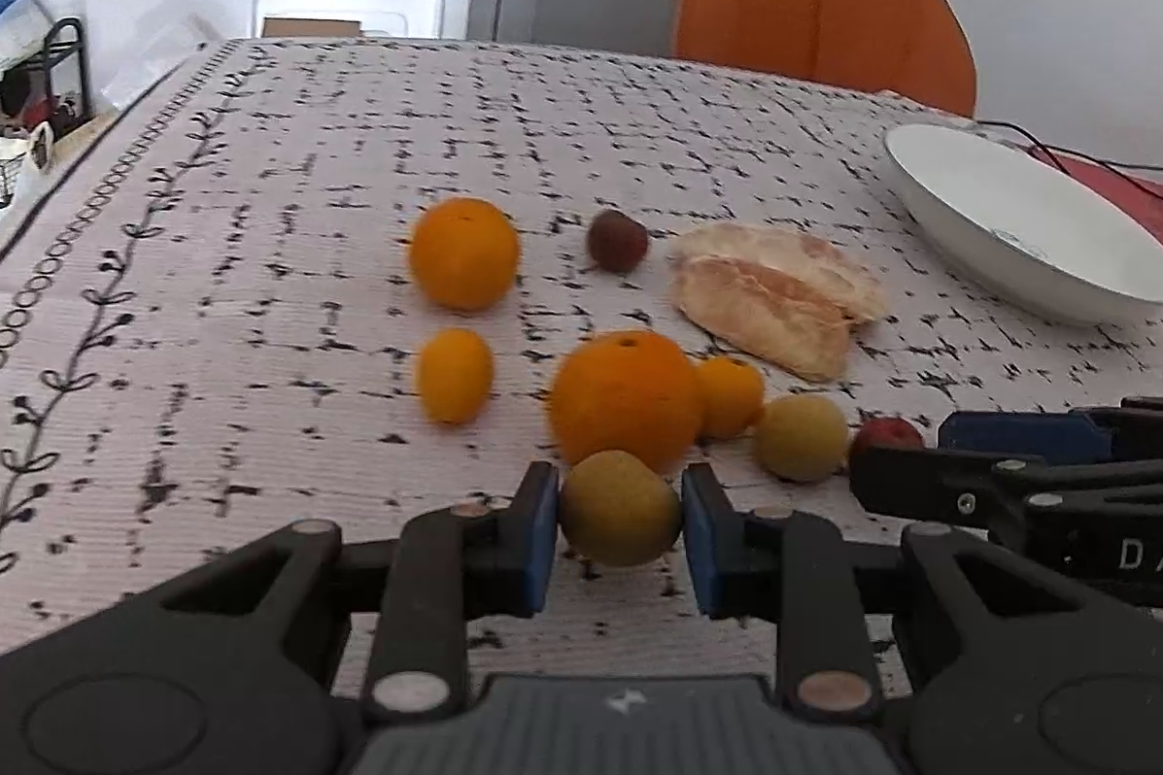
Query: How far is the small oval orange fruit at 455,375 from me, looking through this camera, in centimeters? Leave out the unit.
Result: 19.2
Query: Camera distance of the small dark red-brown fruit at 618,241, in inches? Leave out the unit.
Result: 10.9
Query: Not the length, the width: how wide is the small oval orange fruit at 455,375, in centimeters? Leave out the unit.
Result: 2.3
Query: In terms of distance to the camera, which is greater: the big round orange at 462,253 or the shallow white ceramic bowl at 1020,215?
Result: shallow white ceramic bowl
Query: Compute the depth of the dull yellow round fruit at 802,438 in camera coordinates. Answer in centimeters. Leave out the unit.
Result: 19.6
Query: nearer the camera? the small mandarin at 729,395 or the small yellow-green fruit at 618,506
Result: small yellow-green fruit
